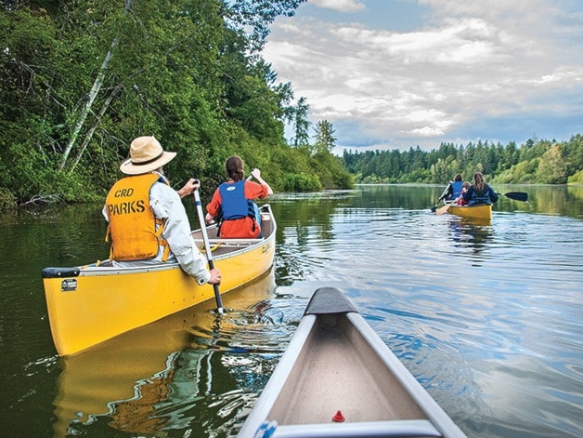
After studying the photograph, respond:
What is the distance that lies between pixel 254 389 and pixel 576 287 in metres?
4.93

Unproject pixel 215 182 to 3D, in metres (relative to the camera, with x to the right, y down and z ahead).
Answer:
(-4.90, -2.34, 31.46)

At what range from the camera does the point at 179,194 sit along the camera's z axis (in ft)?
17.0

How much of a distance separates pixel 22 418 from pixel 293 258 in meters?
6.39

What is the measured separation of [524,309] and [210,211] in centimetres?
431

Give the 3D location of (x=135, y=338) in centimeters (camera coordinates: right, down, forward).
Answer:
(-141, 107, 439)

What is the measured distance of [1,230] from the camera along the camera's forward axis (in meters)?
11.5

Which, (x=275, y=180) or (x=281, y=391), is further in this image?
(x=275, y=180)

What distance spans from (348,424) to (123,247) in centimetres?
331

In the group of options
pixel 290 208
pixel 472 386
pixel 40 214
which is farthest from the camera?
pixel 290 208

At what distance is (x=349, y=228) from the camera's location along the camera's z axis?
45.6 ft

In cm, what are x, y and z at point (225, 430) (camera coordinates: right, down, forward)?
(-38, 121, 280)

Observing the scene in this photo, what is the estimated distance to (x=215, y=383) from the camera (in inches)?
136

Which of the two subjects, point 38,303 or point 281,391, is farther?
point 38,303

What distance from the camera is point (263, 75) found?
41.5m

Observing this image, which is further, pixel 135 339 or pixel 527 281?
pixel 527 281

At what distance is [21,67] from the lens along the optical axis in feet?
50.9

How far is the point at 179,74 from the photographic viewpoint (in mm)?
19291

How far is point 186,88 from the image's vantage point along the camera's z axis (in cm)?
2143

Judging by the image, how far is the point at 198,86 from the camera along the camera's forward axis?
967 inches

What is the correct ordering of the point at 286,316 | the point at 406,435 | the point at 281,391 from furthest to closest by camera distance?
the point at 286,316
the point at 281,391
the point at 406,435

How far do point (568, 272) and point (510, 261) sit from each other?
1.09 meters

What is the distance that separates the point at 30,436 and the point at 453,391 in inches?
104
